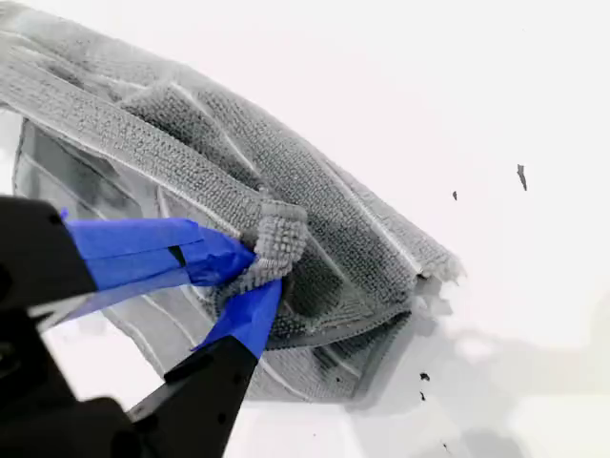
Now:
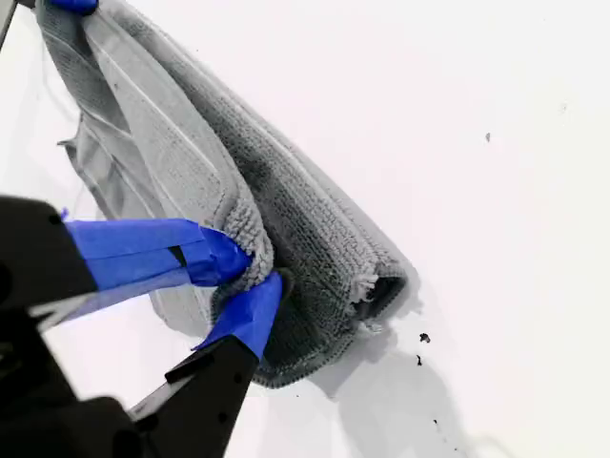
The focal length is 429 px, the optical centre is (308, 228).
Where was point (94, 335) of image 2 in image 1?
[116, 392]
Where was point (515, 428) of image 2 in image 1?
out of view
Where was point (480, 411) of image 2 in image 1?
out of view
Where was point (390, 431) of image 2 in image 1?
out of view
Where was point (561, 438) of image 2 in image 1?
out of view
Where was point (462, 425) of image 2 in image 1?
out of view
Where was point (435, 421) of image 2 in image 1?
out of view
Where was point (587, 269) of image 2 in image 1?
out of view
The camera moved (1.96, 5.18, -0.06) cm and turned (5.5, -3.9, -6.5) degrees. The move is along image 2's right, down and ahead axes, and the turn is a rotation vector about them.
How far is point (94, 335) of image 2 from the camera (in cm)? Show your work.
In image 1: (116, 392)
Lens distortion: small
With the camera's turn undone = (116, 392) rotated by (-5.5, 3.9, 6.5) degrees = (124, 413)
Disparity in y = 413 - 335 = 78 px
Pixels from centre = 413 - 228 = 185 px
Depth = (focal length · move down - pixels from centre · move ahead) / disparity = (429 · 5.18 - 185 · (-0.06)) / 78 = (2222.22 - (-11.1)) / 78 = 2233.32 / 78 = 28.6 cm
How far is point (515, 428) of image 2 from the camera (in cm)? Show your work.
In image 1: out of view, so can't triangulate
Depth ≈ 13.7 cm
